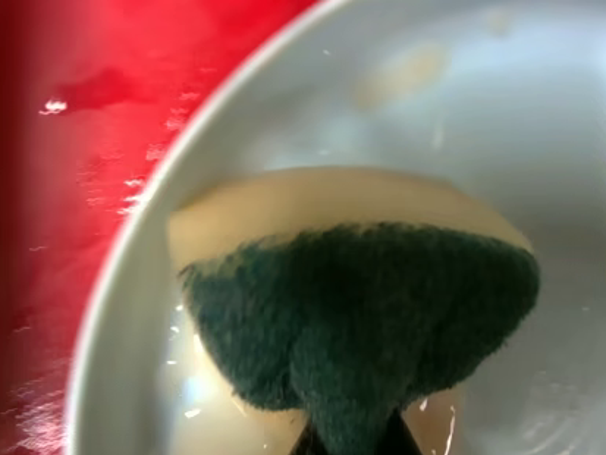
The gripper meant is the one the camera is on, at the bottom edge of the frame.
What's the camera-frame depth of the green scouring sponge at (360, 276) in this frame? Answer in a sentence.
It's about 0.072 metres away.
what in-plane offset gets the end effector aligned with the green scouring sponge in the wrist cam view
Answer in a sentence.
You'd go 0.001 metres to the right and 0.039 metres up.
